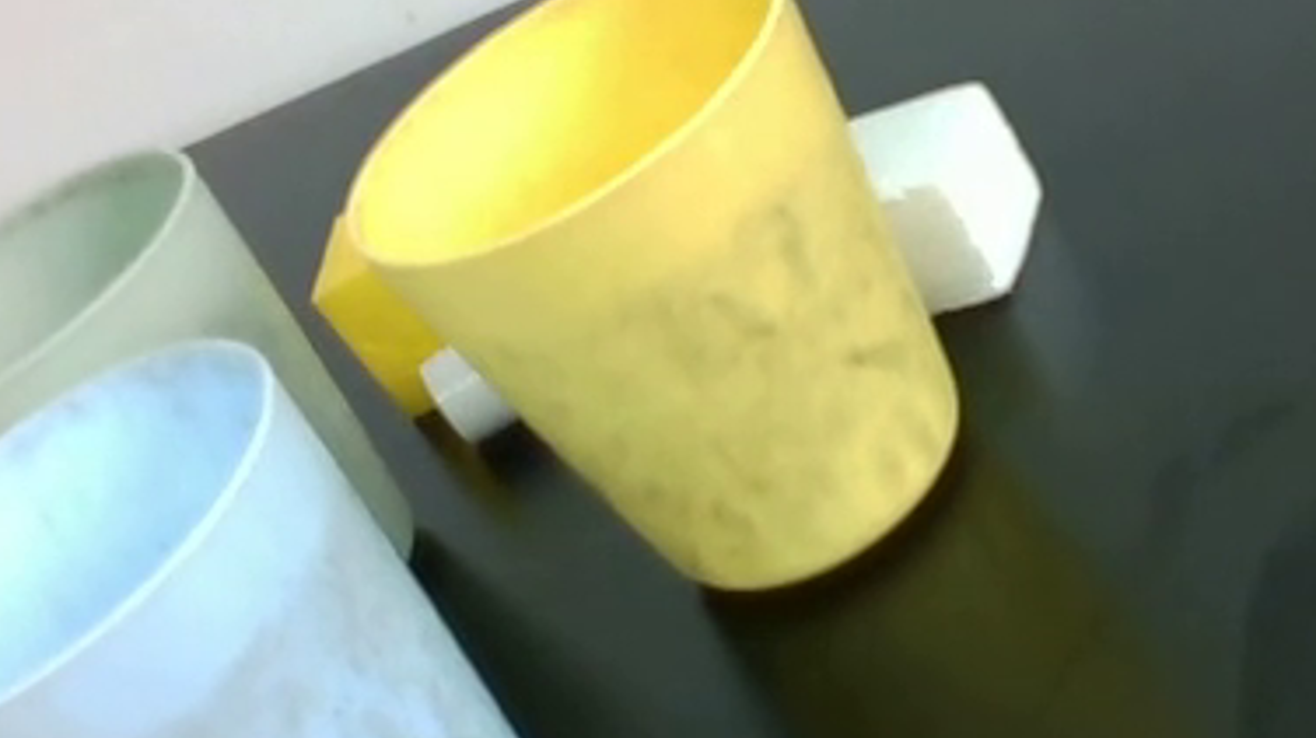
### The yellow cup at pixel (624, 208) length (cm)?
10.6

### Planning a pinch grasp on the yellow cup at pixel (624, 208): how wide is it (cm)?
6.6

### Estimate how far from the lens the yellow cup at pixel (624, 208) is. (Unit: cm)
29.9

